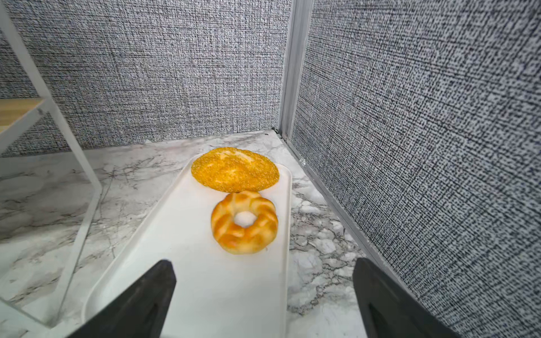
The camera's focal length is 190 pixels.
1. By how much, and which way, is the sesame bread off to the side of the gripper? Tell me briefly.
5.5 cm left, approximately.
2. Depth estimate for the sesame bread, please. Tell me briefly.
Maybe 33.5 cm.
